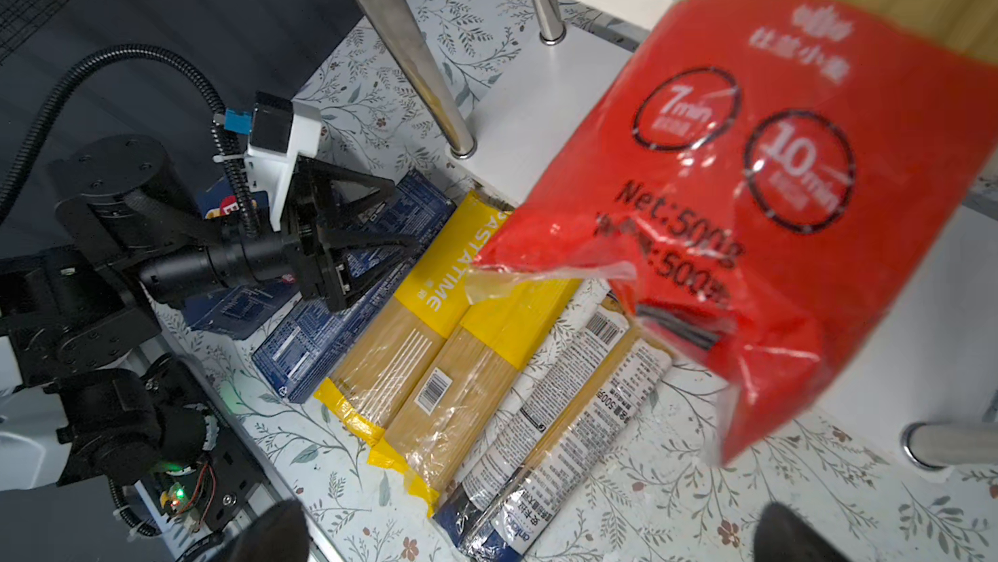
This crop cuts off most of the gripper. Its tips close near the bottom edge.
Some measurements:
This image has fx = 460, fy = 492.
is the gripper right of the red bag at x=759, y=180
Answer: no
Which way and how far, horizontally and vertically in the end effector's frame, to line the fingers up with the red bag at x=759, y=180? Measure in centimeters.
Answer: right: 3.9, then up: 6.5
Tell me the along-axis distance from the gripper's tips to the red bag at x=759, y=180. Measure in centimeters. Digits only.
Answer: 1.7
